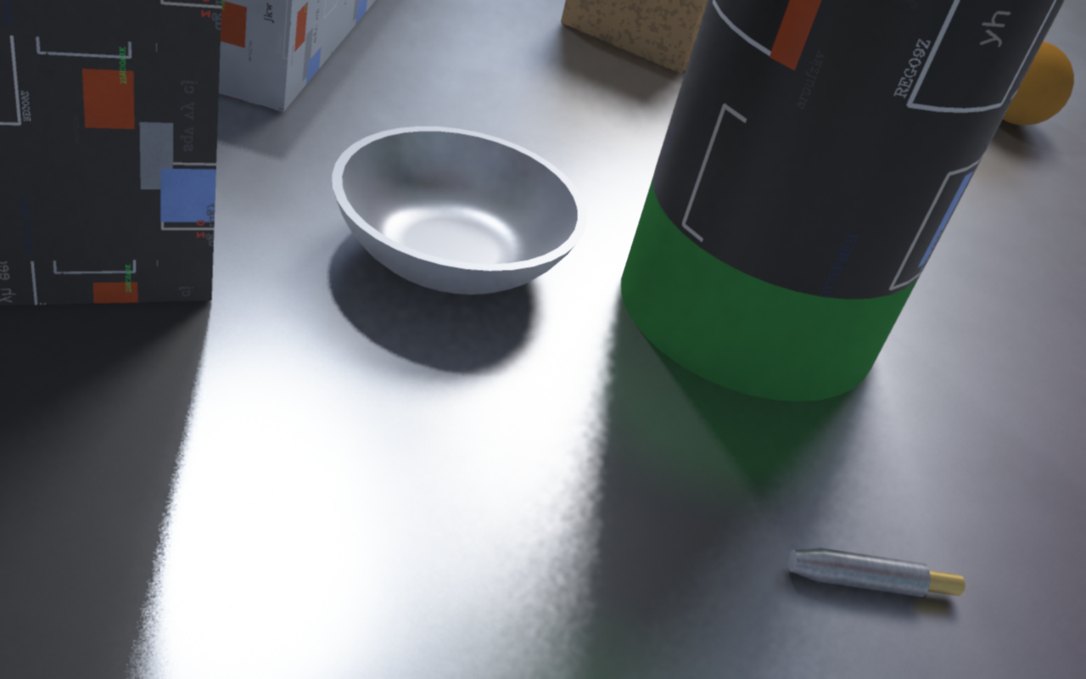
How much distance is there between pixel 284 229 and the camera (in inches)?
13.92

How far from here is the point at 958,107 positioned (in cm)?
28.1

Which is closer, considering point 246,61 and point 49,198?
point 49,198

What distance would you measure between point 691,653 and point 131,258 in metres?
0.179

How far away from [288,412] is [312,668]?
0.077m

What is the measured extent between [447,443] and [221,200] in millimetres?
123

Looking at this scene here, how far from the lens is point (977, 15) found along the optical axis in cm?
26.3

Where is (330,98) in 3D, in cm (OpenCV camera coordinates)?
(-8.1, -9.1, 42.4)

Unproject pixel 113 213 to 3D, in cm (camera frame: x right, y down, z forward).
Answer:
(-11.2, -3.3, 29.1)

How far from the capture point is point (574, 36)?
20.32 inches

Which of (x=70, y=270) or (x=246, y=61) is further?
(x=246, y=61)

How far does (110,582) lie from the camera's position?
242mm

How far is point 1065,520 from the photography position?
32.5 centimetres

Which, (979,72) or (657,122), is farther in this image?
(657,122)

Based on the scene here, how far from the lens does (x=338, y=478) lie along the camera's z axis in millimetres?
278

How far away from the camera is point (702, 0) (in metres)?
0.486

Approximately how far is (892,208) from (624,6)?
244 millimetres

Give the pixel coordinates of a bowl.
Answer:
(457, 208)
